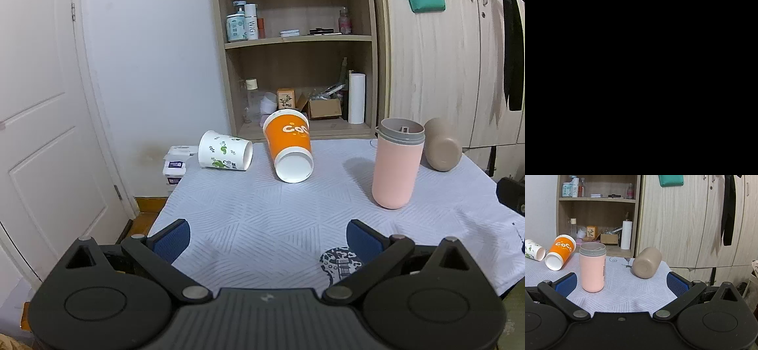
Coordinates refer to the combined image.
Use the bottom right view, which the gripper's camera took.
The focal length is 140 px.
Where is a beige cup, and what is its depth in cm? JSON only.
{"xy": [646, 263], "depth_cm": 38.5}
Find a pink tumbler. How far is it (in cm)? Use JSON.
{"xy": [592, 266], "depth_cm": 29.5}
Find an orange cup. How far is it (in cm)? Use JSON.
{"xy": [561, 251], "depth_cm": 40.8}
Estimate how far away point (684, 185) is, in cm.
65.4
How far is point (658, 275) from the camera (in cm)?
43.0
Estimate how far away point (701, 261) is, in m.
0.774
